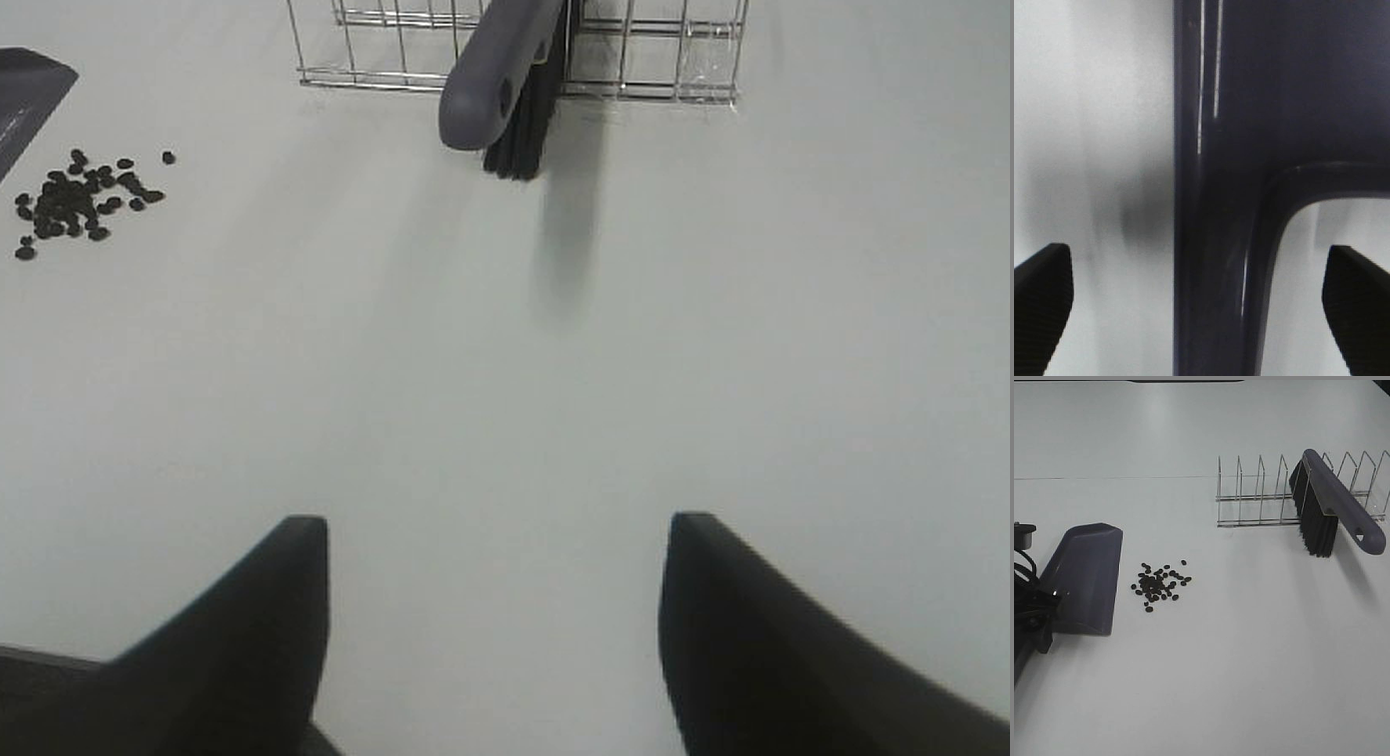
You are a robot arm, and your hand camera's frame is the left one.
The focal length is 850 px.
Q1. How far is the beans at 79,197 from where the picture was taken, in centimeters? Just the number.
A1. 52.1

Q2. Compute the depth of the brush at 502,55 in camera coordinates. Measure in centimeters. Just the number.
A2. 36.8

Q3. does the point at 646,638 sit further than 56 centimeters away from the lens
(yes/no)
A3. no

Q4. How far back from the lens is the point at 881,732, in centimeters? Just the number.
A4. 6.9

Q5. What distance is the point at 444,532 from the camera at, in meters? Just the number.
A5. 0.379

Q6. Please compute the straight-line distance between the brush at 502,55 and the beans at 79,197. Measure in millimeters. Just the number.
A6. 305

